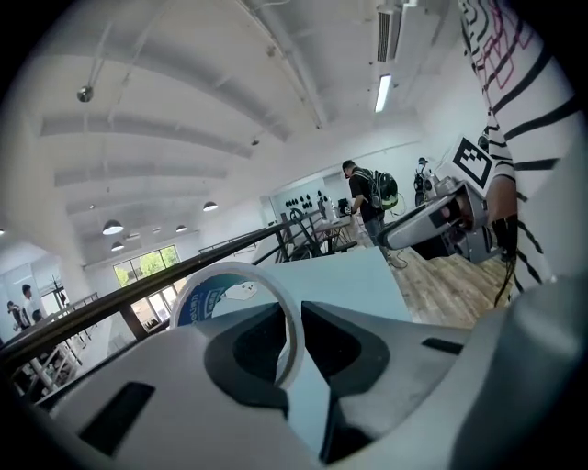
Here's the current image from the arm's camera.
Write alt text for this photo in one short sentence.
A fisheye view of gripper jaws holding a pale ring-shaped roll in a bright white room, with a person wearing a backpack in the background.

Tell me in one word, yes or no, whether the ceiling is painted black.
No

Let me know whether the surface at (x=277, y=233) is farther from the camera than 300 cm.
no

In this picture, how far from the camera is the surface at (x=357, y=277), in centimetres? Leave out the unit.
52

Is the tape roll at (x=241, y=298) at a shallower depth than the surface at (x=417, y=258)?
yes

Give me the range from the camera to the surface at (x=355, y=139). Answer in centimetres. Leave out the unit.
345

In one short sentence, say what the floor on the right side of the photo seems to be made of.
The floor seems to be made of wood or wood-look planks.

